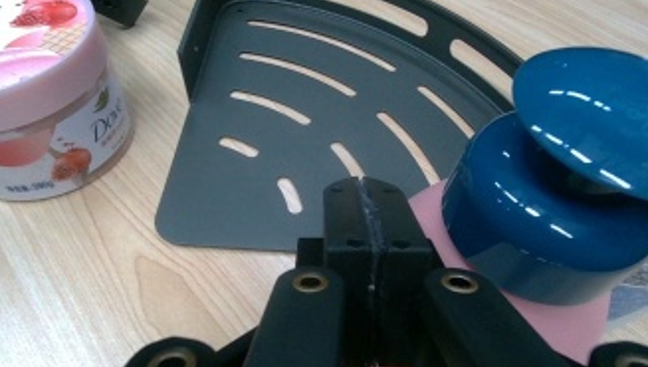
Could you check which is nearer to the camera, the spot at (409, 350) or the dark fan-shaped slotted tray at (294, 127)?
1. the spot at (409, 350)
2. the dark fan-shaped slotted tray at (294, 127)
1
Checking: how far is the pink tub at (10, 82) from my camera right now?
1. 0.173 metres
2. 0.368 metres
1
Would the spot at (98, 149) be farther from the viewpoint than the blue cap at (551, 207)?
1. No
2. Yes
2
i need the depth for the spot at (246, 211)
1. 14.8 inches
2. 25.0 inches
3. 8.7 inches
3
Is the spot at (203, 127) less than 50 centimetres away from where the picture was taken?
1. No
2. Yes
2
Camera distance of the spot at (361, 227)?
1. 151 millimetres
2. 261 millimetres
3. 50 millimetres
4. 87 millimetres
4
